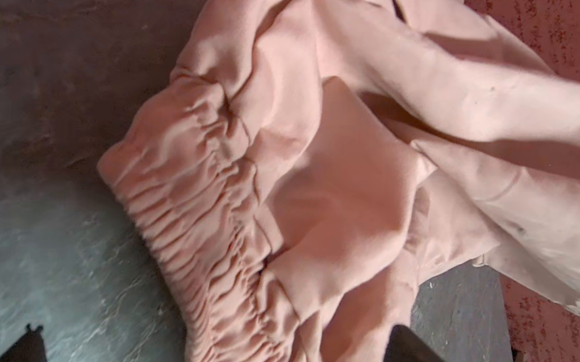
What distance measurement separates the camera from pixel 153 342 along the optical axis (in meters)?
0.154

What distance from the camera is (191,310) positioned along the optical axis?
0.119 m

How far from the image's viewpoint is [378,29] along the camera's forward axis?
0.498 feet

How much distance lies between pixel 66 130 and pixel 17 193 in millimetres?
26

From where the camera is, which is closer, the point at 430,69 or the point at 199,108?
the point at 199,108

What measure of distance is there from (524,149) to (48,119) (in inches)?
8.32

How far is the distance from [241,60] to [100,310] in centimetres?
9.8

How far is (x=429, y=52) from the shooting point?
0.163 meters

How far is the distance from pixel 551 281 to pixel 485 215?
62mm

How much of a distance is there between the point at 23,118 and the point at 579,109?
9.40 inches

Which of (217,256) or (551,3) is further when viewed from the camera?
(551,3)

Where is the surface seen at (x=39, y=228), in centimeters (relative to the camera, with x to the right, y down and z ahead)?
(-8.3, 1.5, 11.7)

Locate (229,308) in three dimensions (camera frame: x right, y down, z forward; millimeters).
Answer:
(-20, 37, 126)

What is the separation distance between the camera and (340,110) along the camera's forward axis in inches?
6.70

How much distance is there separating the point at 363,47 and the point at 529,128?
98mm

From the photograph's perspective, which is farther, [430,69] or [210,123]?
[430,69]

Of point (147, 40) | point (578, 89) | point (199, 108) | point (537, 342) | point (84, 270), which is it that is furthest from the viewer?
point (537, 342)

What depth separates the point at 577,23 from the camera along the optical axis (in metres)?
0.588

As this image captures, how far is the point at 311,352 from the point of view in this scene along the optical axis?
0.477ft

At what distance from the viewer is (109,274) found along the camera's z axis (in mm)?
139

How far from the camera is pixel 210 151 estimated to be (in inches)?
4.42

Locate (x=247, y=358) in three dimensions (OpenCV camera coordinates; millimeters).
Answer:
(-15, 54, 132)

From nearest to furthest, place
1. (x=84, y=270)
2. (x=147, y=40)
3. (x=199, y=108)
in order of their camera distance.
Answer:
(x=199, y=108) < (x=84, y=270) < (x=147, y=40)
